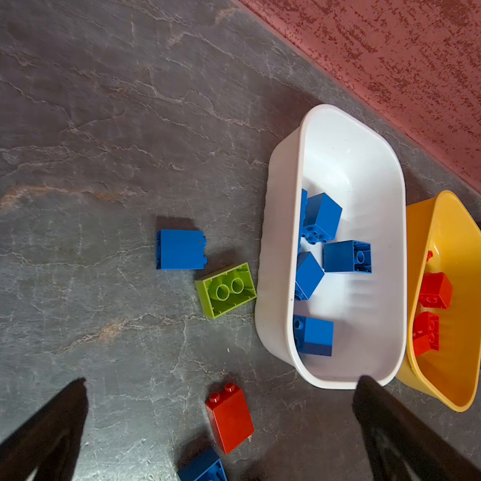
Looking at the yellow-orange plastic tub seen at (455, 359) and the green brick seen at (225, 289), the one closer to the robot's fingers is the green brick.
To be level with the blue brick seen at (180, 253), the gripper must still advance 13.8cm.
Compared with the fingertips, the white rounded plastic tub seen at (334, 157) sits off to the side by 14.5cm right.
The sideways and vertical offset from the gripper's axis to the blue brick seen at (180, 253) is 3.2cm left and 2.5cm down.
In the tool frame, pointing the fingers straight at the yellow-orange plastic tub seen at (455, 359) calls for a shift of 32.2cm right and 21.5cm down.
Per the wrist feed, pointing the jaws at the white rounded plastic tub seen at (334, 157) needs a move up.
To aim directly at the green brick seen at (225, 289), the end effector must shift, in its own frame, down.
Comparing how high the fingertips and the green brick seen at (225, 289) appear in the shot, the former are lower.
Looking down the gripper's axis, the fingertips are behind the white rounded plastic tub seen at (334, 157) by 27.9cm.
